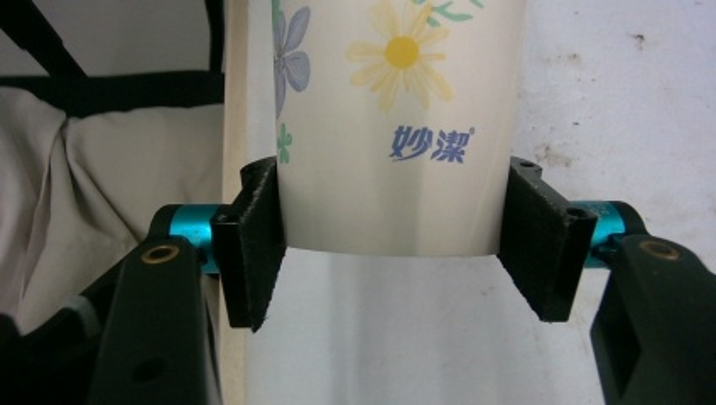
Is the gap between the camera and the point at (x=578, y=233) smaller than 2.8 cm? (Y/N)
N.

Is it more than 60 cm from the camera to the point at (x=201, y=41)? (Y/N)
Y.

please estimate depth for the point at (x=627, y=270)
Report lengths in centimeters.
6.5

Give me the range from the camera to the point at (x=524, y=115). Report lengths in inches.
8.7

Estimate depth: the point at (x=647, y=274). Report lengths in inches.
2.5

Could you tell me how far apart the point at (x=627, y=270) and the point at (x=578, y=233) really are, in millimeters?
10

